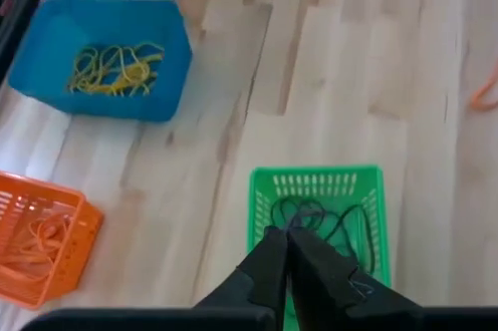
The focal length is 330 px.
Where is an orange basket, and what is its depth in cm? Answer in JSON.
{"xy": [19, 226], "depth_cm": 37.7}
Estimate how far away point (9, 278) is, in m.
0.341
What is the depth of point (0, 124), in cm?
43.1
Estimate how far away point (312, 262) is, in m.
0.078
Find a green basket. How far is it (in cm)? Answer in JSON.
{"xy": [342, 187], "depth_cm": 30.3}
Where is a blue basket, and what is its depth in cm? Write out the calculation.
Pixel: (75, 24)
Edges: (20, 47), (189, 64)
Size in the image = √((189 − 20)² + (64 − 47)²) = 170 px
Real size ≈ 19.3 cm
Depth = focal length × real size / size in the image = 330 × 19.3 / 170 = 37.5 cm
